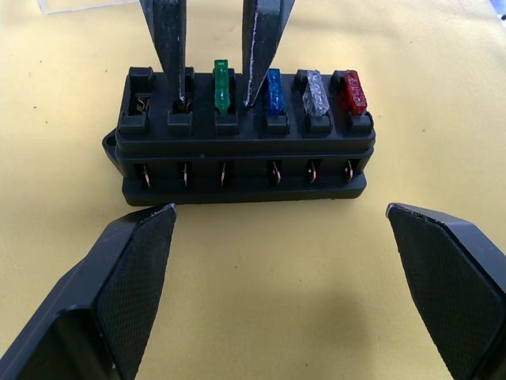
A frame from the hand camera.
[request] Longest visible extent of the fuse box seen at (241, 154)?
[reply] 10.3 centimetres
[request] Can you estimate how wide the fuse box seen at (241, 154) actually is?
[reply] 4.9 centimetres
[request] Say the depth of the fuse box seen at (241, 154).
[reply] 10.9 centimetres
